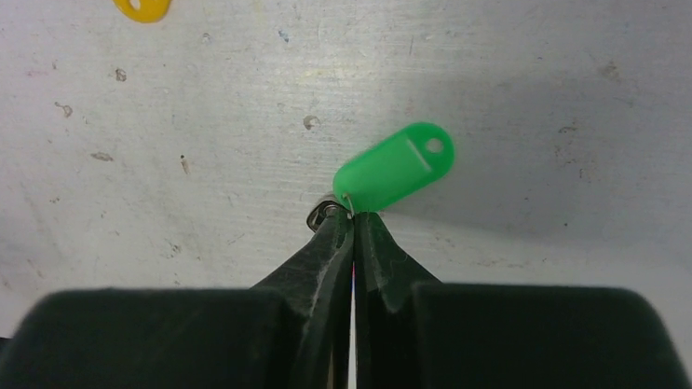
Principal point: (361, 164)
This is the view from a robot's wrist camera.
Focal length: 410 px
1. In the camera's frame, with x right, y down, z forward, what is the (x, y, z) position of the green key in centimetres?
[1.6, -0.1, 14.5]
